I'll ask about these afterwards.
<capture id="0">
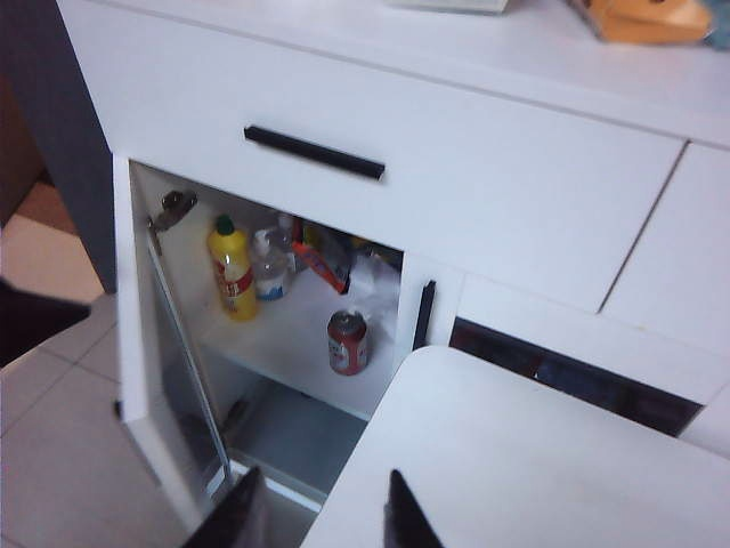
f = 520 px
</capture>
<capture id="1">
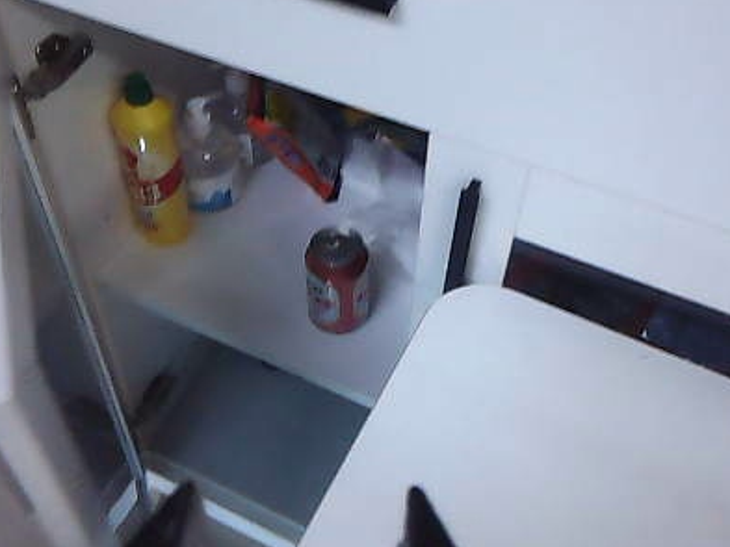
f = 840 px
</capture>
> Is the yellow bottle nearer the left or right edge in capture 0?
left
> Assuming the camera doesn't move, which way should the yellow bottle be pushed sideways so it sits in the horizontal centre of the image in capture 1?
right
